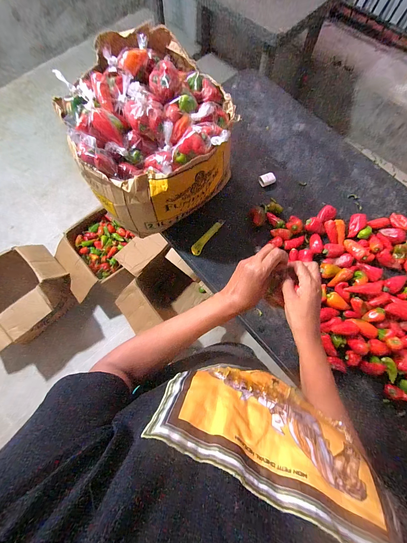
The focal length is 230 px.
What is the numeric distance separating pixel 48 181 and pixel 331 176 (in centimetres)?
173.8

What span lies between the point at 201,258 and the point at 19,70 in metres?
2.45

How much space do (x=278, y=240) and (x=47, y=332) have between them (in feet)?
4.39

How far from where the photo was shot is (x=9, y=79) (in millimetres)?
1838

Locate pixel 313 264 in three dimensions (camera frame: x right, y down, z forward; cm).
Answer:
(19.5, -1.3, 39.9)

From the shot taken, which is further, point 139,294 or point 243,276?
point 139,294

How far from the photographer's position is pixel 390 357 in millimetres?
586

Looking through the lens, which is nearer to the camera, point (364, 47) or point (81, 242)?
point (81, 242)

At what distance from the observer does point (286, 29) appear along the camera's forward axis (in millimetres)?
1088

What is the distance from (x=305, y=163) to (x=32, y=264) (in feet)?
4.31

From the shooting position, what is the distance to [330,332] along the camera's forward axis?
0.62 m

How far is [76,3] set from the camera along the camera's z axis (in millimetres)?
1730

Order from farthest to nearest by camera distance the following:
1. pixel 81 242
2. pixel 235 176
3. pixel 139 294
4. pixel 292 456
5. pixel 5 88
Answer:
1. pixel 5 88
2. pixel 81 242
3. pixel 139 294
4. pixel 235 176
5. pixel 292 456

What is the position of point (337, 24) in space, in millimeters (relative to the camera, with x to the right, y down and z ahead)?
(870, -1599, 1463)

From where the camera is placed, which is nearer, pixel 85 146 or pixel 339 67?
pixel 85 146

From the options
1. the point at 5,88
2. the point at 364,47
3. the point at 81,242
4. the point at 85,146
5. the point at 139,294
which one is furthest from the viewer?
the point at 5,88

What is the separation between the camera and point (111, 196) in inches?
22.08

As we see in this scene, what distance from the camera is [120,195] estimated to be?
535 mm

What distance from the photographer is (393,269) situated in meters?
0.66

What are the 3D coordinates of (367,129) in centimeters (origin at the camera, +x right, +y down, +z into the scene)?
(112.6, -97.9, 155.3)

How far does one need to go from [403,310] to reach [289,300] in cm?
47.3

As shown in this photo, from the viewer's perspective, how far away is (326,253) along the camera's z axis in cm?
69.0

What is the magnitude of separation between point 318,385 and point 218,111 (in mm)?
602
